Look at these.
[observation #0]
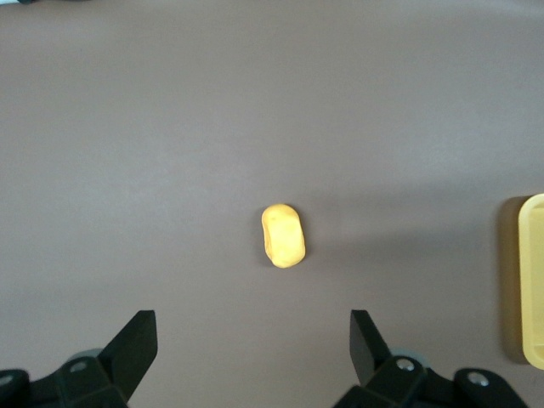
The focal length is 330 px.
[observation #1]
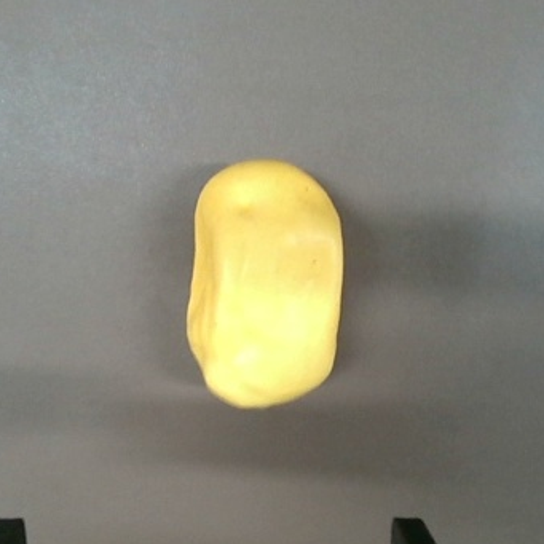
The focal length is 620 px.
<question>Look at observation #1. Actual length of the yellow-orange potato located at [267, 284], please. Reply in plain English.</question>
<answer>Measured end to end, the yellow-orange potato located at [267, 284] is approximately 0.079 meters.</answer>
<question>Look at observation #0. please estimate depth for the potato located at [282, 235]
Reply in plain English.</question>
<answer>The range from the camera to the potato located at [282, 235] is 0.427 meters.</answer>
